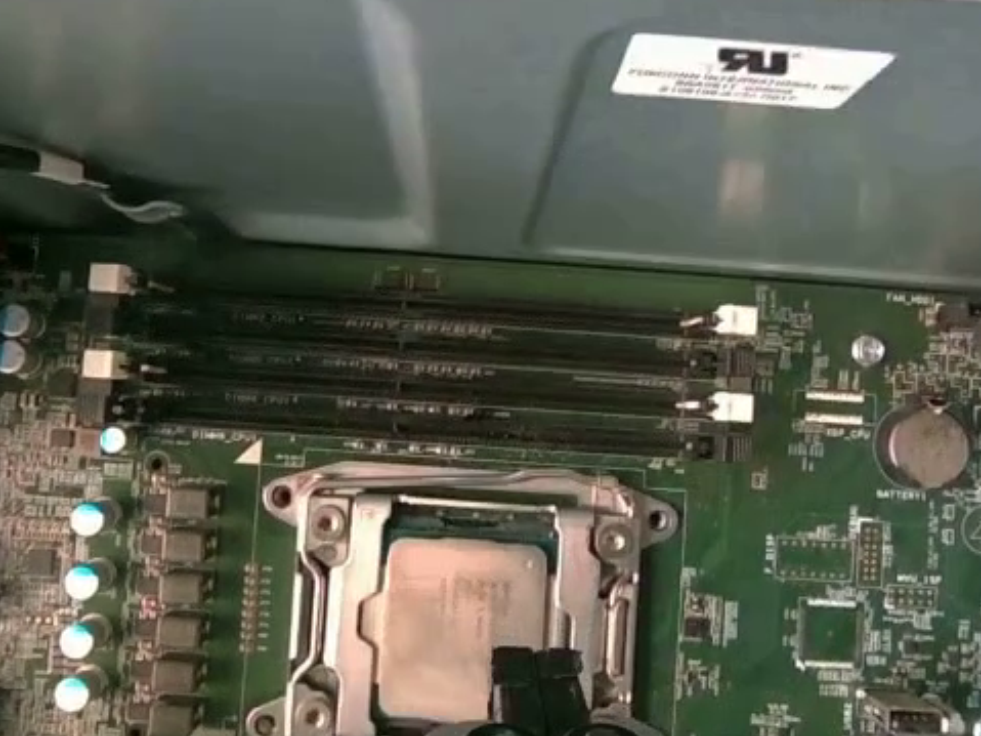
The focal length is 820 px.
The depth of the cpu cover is 19.5 centimeters.
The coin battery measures 2.2 centimeters across.
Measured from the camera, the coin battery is 20.1 centimeters away.
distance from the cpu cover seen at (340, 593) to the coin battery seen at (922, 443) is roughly 14.8 centimeters
